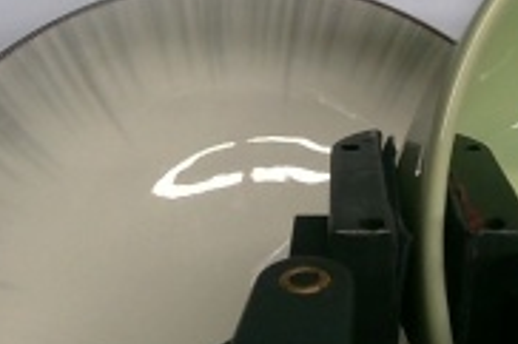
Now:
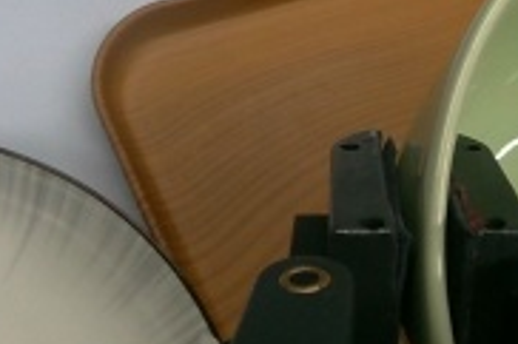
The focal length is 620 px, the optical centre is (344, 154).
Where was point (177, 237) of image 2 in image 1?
out of view
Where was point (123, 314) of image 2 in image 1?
hidden
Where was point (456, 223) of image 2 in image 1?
on the gripper
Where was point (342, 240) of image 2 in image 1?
on the gripper
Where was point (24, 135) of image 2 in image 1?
hidden
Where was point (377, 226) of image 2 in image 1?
on the gripper
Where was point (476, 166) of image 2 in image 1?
on the gripper
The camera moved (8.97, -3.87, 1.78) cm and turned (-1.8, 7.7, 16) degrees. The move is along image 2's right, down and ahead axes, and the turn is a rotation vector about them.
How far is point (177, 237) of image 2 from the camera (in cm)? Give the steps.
Same point in image 1: out of view, so can't triangulate
Estimated depth ~ 19.3 cm
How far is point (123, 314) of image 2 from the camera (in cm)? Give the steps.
Same point in image 1: hidden, so can't triangulate
Estimated depth ~ 17.0 cm
